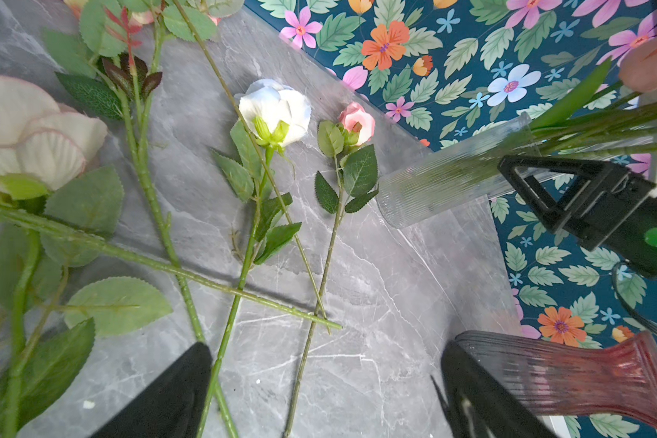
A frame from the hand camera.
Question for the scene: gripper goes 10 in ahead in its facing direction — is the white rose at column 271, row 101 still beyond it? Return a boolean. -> false
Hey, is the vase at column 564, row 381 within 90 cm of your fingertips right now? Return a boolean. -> true
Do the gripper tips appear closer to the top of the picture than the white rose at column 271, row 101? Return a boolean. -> False.
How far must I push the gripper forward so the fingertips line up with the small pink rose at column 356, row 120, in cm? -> Along where the gripper points, the separation between its tips and the small pink rose at column 356, row 120 is 30.8 cm.
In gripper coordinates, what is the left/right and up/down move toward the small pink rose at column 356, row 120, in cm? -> To line the gripper up with the small pink rose at column 356, row 120 in its own frame, it should move 3.6 cm right and 2.8 cm up.
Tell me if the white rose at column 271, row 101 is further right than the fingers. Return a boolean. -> false
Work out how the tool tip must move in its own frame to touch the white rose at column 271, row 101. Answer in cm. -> The hand-frame displacement from the fingertips to the white rose at column 271, row 101 is 5.7 cm left, 6.2 cm up and 20.3 cm forward.
